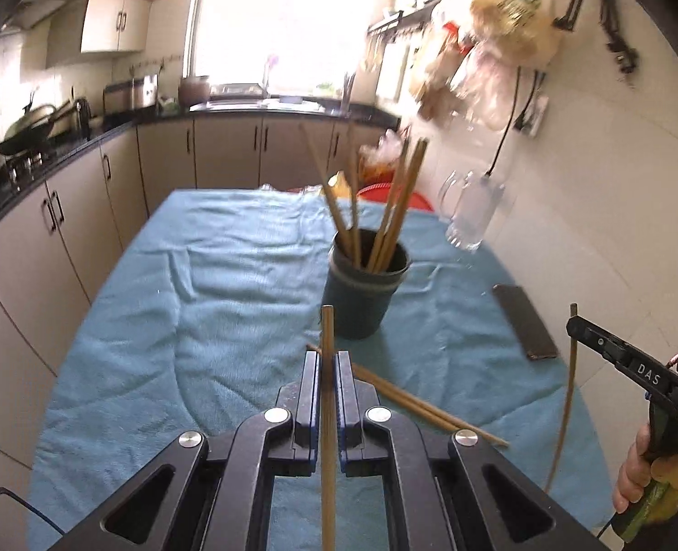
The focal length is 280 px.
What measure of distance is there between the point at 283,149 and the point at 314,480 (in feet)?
4.737

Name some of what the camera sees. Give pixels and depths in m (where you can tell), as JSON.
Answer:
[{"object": "dark cup", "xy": [363, 287], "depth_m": 0.261}, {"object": "red bowl", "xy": [414, 200]}, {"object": "wooden chopstick", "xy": [328, 330], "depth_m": 0.133}, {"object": "blue cloth", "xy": [216, 280], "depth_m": 0.339}]

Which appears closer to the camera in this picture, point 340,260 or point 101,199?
point 340,260

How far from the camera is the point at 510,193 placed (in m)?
0.618

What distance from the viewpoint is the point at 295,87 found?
62.92 inches

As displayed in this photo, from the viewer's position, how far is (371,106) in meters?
1.643

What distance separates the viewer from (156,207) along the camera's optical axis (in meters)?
1.397

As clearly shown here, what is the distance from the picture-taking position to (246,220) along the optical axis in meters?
0.464

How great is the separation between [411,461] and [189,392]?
23.3 centimetres

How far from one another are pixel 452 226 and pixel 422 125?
0.778 meters

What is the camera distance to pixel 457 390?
0.912 ft

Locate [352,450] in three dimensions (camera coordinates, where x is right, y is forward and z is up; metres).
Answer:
(0.005, 0.070, -0.051)

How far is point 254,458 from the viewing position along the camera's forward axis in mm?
59

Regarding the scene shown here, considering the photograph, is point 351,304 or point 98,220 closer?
point 351,304

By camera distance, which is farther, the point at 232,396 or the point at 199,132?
the point at 199,132

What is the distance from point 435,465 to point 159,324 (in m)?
0.308

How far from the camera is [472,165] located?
30.45 inches

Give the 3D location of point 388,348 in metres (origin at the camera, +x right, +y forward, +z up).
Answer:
(0.058, 0.311, -0.083)
